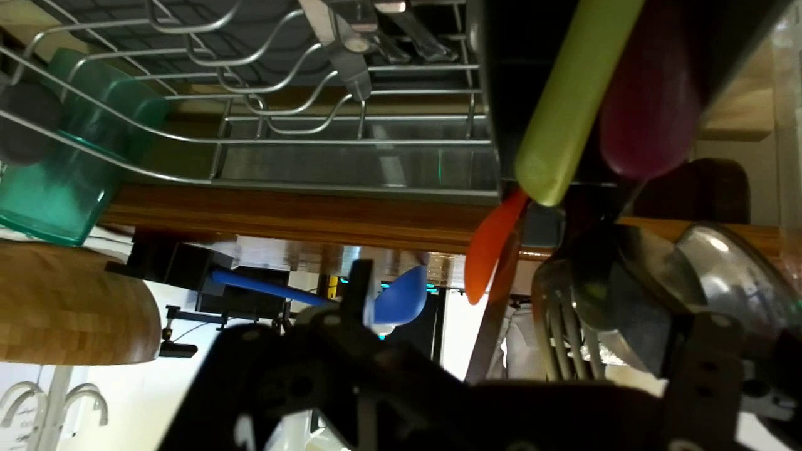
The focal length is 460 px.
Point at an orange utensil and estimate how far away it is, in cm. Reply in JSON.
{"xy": [492, 244], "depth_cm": 20.0}
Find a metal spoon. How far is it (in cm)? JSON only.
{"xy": [729, 263], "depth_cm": 14.0}
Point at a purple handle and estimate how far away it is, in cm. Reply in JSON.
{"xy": [651, 106], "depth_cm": 10.6}
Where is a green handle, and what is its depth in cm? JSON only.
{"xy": [576, 106], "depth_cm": 11.2}
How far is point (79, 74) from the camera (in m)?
0.33
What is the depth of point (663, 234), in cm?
33.3
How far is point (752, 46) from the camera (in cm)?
9.0
